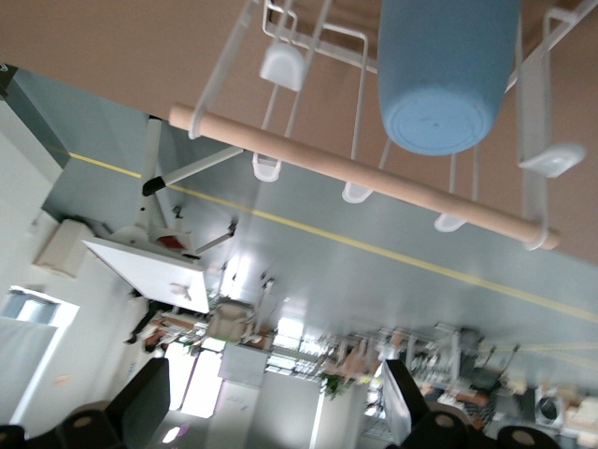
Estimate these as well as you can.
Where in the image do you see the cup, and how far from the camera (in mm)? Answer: (448, 80), 169 mm
